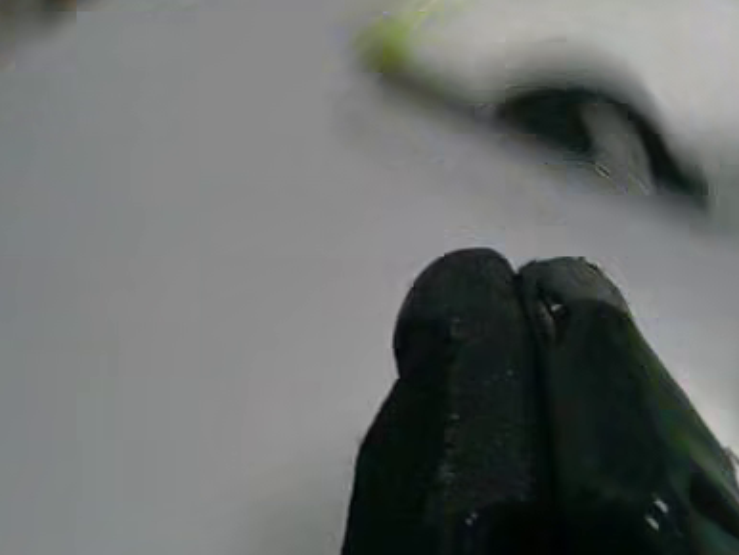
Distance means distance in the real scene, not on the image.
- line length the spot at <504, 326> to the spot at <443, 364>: 0.4 inches
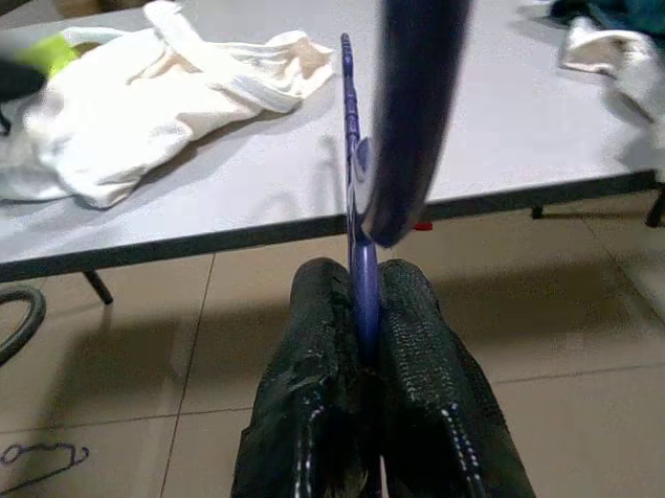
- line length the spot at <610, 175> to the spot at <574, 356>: 30.6 inches
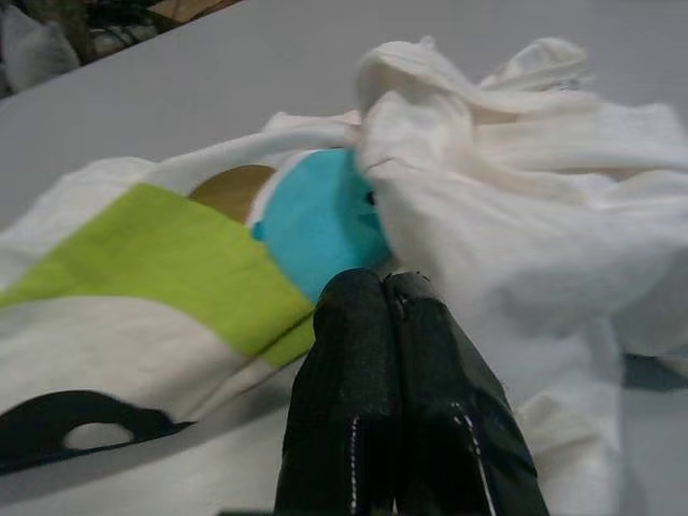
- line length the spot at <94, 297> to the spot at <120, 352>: 1.1 inches
